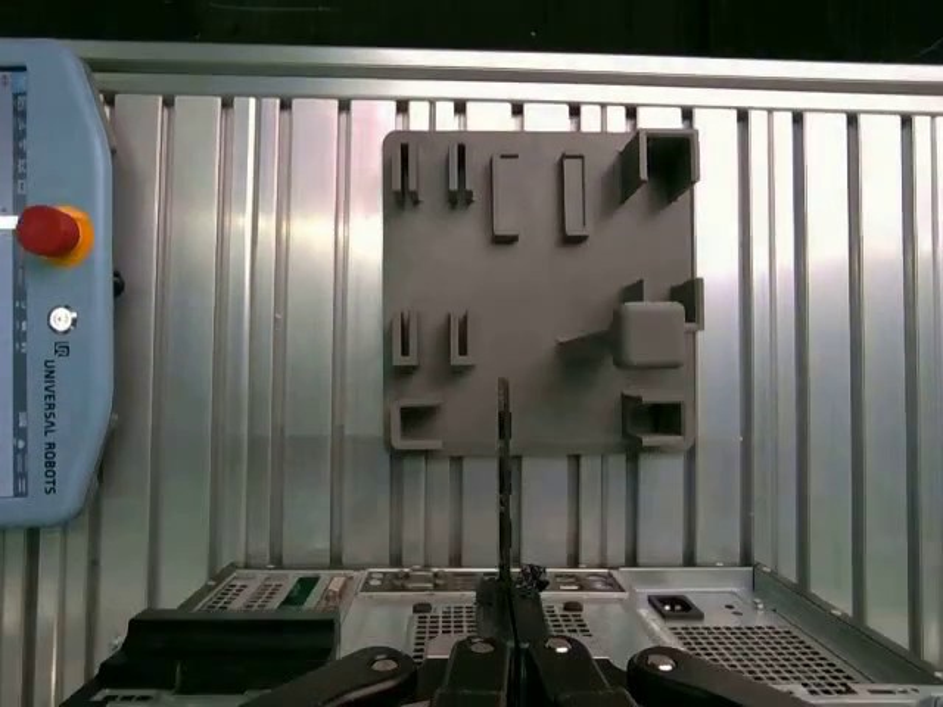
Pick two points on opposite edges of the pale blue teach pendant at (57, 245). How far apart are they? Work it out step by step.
Real size ≈ 29.0 cm
Opposite edges: (57, 43), (57, 525)
Size in pixels = 525 - 43 = 482 px
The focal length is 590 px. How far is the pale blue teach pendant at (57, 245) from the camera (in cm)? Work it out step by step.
Distance = focal length × real size / size in pixels = 590 × 29.0 / 482 = 35.5 cm
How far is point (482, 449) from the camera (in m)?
0.39
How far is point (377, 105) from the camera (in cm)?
39.6
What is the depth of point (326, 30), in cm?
121.5
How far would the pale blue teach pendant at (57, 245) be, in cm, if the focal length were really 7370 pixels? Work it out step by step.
Distance = focal length × real size / size in pixels = 7370 × 29.0 / 482 = 443.4 cm
